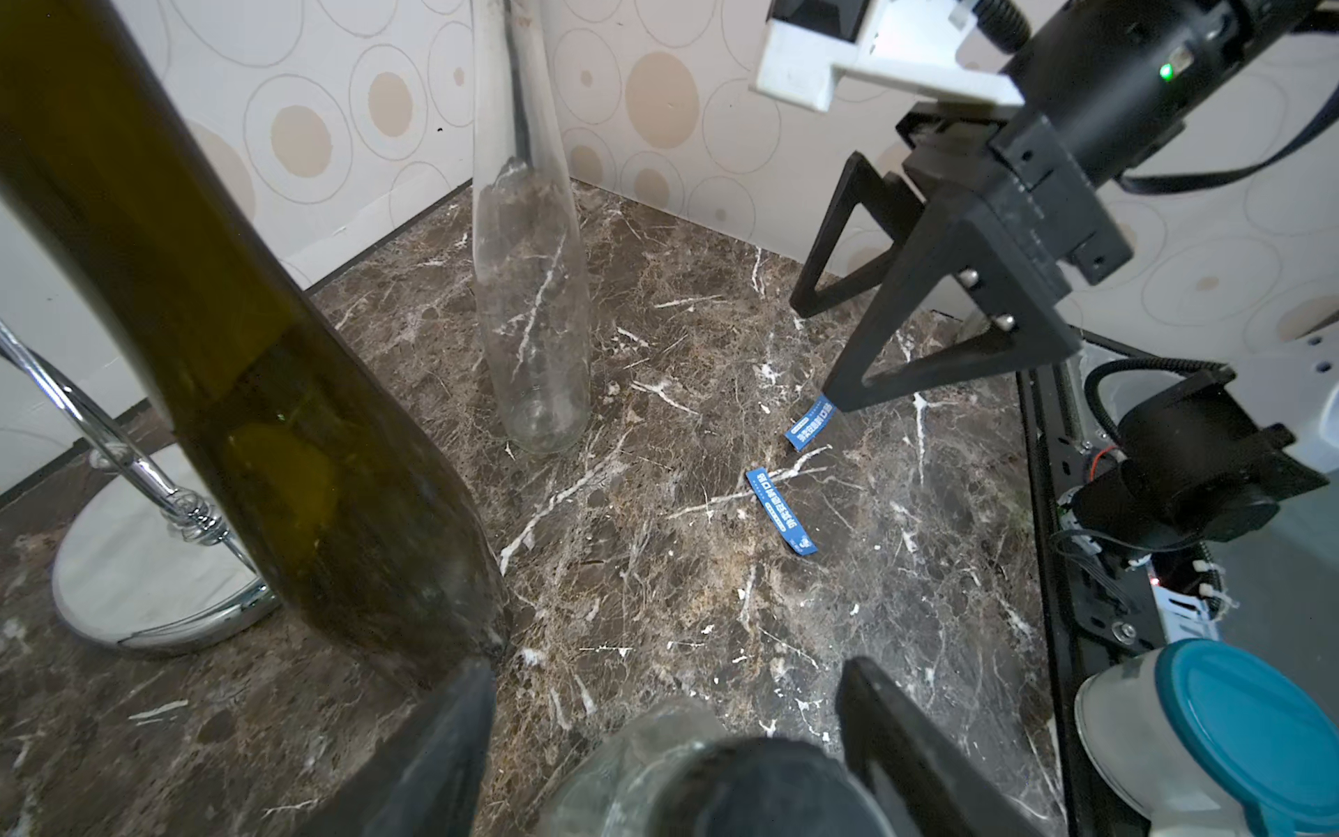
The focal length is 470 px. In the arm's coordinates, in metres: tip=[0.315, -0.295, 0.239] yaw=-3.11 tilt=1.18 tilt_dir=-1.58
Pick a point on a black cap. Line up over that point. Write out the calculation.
Black cap: pixel (760, 786)
Where the gripper would land: (623, 784)
Offset right in the picture ≈ 0.006 m
Offset up in the picture ≈ -0.019 m
Picture right, in the arm's axes = (cos(yaw), sin(yaw)) = (cos(-3.11), sin(-3.11)) = (-1.000, -0.032)
Picture up, in the arm's axes = (-sin(yaw), cos(yaw)) = (0.032, -1.000)
Move = offset right * picture right + offset up * picture up = 0.006 * (-1.000, -0.032) + (-0.019) * (0.032, -1.000) = (-0.007, 0.019) m
New position = tip + move = (0.315, -0.295) + (-0.007, 0.019) = (0.308, -0.276) m
Distance to move = sqrt((-0.007)^2 + 0.019^2) = 0.02025 m
Already lined up (within 0.02 m)? 0.02025 >= 0.02, so no
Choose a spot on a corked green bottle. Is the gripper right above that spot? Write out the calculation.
Corked green bottle: pixel (341, 495)
Where the gripper would land: (623, 784)
Offset right in the picture ≈ -0.092 m
Offset up in the picture ≈ 0.050 m
Picture right, in the arm's axes = (cos(yaw), sin(yaw)) = (cos(-3.11), sin(-3.11)) = (-1.000, -0.032)
Picture up, in the arm's axes = (-sin(yaw), cos(yaw)) = (0.032, -1.000)
Move = offset right * picture right + offset up * picture up = -0.092 * (-1.000, -0.032) + 0.050 * (0.032, -1.000) = (0.094, -0.047) m
New position = tip + move = (0.315, -0.295) + (0.094, -0.047) = (0.409, -0.342) m
Distance to move = sqrt(0.094^2 + (-0.047)^2) = 0.105 m
Lined up (within 0.02 m)? 0.105 >= 0.02, so no
